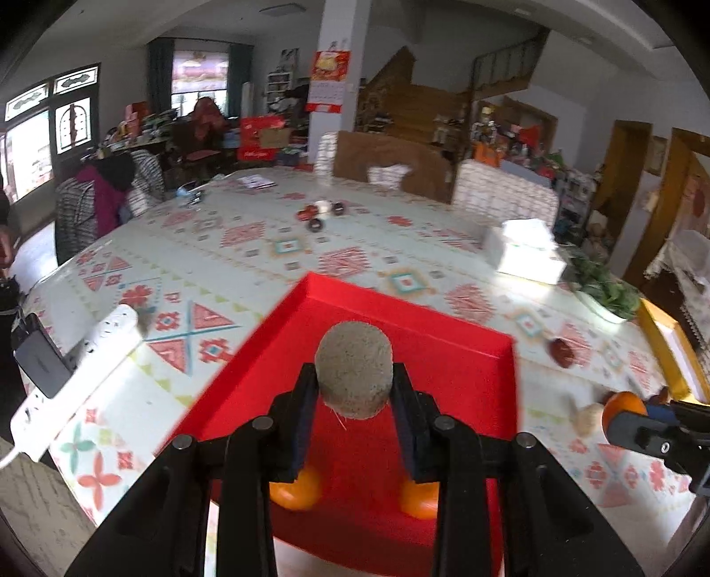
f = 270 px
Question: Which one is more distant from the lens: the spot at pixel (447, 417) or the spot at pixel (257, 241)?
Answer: spot at pixel (257, 241)

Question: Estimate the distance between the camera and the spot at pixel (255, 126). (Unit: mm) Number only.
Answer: 2150

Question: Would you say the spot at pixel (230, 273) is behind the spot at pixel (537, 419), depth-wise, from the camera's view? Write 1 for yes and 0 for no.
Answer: 1

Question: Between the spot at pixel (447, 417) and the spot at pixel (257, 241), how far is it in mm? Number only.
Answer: 390

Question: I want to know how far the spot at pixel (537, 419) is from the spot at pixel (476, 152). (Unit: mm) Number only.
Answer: 2546

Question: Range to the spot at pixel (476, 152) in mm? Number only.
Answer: 2061

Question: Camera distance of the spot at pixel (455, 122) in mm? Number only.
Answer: 2955

